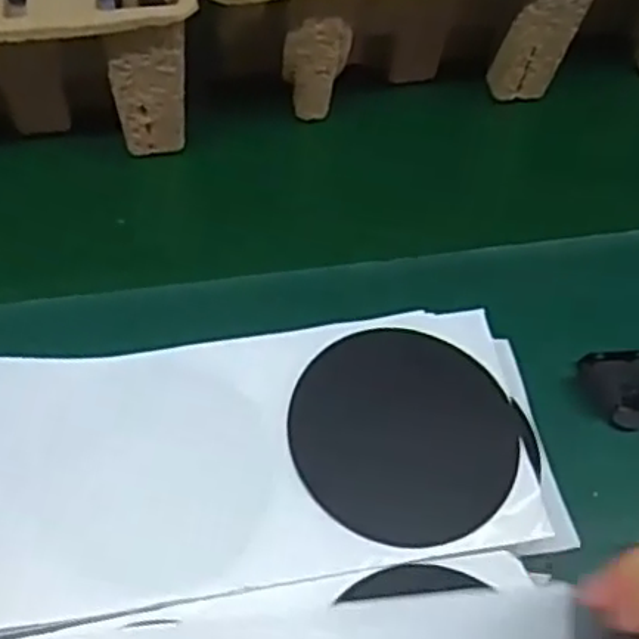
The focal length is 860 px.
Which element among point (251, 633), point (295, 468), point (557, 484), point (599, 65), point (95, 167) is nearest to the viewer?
point (251, 633)

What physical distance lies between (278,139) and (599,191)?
0.770ft

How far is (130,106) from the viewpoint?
0.460 meters

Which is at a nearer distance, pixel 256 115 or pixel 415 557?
pixel 415 557

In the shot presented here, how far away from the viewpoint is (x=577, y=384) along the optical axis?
42.8 cm

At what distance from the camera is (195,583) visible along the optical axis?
0.325 metres

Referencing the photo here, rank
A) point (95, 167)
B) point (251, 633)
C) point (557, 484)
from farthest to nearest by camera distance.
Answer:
point (95, 167) > point (557, 484) > point (251, 633)

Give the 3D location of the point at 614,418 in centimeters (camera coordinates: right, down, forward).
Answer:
(14.1, 4.7, 41.8)

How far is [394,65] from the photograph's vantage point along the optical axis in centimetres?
53.3

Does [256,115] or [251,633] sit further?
[256,115]

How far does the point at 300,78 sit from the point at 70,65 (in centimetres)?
13.0

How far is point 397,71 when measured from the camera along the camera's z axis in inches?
21.10

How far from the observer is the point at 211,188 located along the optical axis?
0.565 metres

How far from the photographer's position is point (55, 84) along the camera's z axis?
47.5 cm

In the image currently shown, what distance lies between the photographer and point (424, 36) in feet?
1.706

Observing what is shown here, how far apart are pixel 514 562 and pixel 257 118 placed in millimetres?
337

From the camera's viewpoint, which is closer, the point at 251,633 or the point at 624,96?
the point at 251,633

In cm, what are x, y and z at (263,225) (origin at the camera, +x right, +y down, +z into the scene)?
(-3.8, -6.5, 58.0)

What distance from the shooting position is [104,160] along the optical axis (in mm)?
520

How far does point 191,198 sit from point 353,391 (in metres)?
0.241

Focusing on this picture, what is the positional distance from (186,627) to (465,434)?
139mm

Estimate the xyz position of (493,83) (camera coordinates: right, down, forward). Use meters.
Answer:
(0.108, -0.147, 0.534)

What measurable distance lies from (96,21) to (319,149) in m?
0.211
